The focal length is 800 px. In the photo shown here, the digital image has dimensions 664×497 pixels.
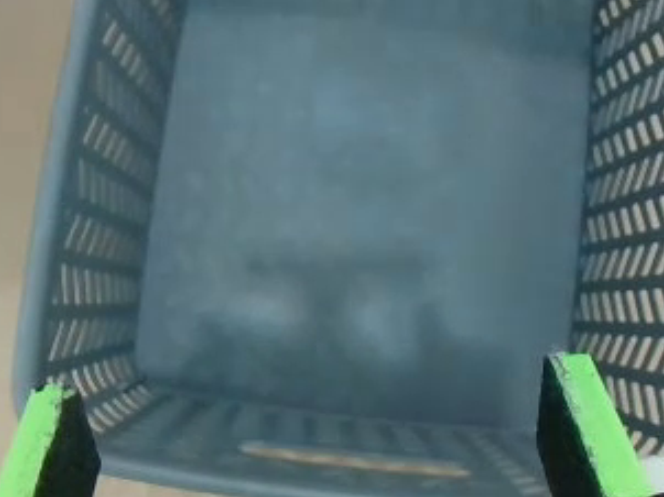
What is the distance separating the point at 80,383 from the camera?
0.28 metres

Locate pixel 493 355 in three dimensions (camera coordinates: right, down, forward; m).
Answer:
(0.074, 0.050, 0.361)

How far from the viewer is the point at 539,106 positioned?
1.216 feet

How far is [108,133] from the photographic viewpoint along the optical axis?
0.28m

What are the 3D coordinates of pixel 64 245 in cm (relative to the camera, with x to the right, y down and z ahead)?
(-8.7, 0.0, 25.1)

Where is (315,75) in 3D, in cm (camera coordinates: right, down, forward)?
(-0.8, -8.0, 36.8)

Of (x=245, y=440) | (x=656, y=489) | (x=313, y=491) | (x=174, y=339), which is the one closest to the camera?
(x=656, y=489)

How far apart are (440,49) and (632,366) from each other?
173mm

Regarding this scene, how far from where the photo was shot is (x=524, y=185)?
1.207ft

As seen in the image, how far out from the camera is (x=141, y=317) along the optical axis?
356 mm

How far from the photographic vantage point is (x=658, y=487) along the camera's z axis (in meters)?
0.10

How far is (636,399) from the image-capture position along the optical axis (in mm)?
285

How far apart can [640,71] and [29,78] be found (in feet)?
0.93

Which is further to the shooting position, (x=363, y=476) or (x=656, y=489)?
(x=363, y=476)

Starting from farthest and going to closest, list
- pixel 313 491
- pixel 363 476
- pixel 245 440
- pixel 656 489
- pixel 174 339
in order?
pixel 174 339
pixel 245 440
pixel 363 476
pixel 313 491
pixel 656 489

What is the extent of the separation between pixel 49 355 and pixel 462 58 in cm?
23.5

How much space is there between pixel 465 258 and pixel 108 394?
0.17 meters

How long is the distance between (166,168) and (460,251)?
141mm

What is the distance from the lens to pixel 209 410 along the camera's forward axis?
1.094 feet

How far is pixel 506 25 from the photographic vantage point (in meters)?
0.37

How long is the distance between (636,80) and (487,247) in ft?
0.34

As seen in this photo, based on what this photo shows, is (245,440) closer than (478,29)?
Yes

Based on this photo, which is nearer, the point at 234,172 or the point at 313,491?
the point at 313,491
